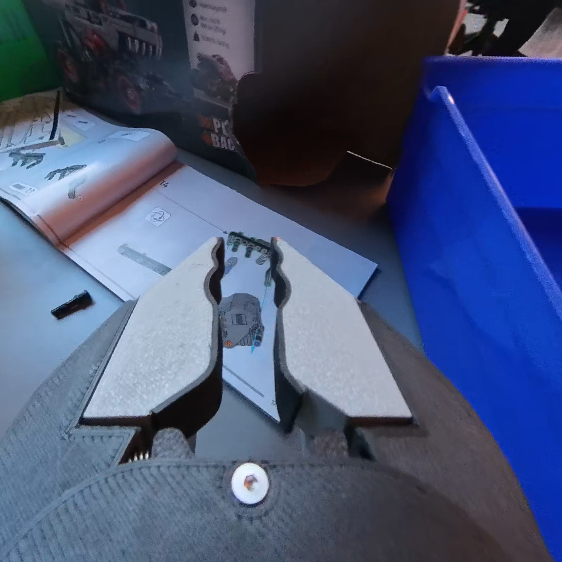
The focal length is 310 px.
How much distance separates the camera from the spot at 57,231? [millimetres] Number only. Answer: 204
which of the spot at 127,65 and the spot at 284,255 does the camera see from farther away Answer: spot at 127,65
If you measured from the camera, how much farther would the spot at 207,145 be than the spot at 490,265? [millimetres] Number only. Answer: 135
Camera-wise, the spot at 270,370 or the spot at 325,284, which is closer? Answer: spot at 325,284
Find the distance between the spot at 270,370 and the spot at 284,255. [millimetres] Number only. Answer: 87
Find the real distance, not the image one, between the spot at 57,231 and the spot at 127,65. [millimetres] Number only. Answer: 154
